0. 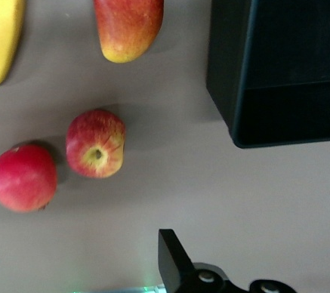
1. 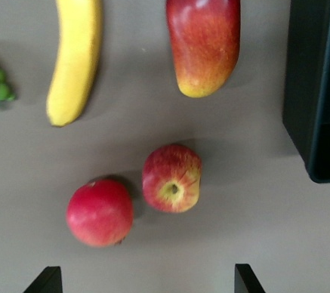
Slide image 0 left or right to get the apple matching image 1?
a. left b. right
b. right

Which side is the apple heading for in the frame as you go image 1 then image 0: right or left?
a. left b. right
a. left

